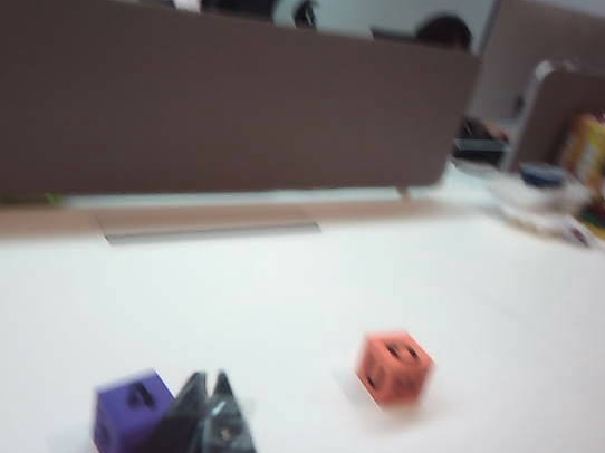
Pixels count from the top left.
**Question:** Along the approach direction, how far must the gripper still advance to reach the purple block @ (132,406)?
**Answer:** 19.5cm

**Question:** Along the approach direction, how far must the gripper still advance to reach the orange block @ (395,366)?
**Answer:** 28.3cm

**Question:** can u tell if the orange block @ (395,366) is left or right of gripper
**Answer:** right

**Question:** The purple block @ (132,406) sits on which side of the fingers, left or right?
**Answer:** left

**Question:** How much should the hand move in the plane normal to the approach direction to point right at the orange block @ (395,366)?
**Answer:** 13.8cm right; 30.7cm down

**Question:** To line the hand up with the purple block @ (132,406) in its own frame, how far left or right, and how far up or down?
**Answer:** 9.0cm left; 25.4cm down

